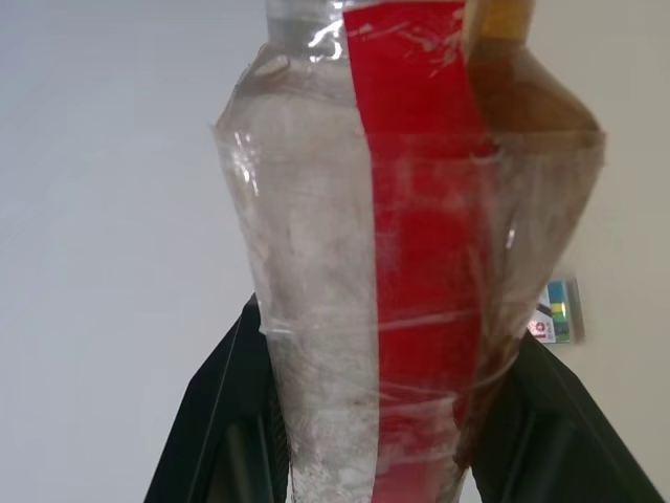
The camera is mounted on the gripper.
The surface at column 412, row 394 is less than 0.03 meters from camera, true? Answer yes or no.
no
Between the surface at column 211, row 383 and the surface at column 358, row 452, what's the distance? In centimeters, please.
2.6 centimeters
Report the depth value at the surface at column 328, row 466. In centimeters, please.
7.1 centimeters
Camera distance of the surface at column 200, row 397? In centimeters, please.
6.3 centimeters
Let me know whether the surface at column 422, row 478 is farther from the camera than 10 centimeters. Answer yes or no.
no
